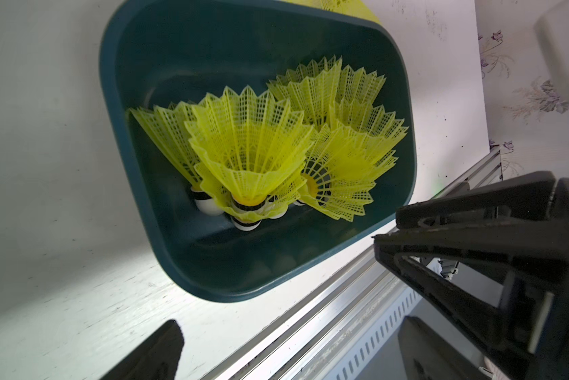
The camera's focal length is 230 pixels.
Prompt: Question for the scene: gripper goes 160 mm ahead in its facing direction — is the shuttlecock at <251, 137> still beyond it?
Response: no

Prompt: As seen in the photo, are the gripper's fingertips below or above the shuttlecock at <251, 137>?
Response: below

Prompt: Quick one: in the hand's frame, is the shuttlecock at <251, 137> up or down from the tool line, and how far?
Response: up 55 mm

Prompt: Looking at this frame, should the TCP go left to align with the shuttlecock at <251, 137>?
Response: yes

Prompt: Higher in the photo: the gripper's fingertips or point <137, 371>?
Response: the gripper's fingertips

